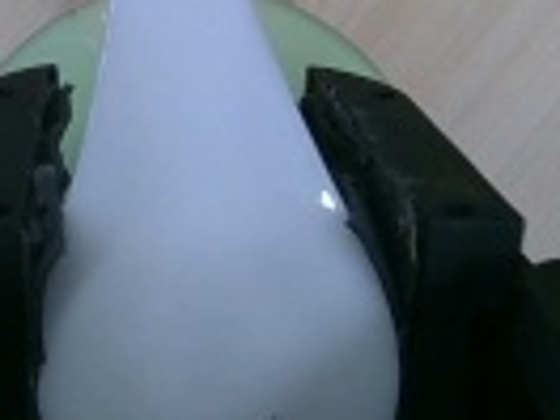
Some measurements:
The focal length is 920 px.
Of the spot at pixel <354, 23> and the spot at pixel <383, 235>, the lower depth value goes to the spot at pixel <383, 235>.
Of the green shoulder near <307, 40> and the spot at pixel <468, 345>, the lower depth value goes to the spot at pixel <468, 345>.
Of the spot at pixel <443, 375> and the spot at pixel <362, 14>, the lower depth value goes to the spot at pixel <443, 375>.
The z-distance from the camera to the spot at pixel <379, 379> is 8.5 cm.
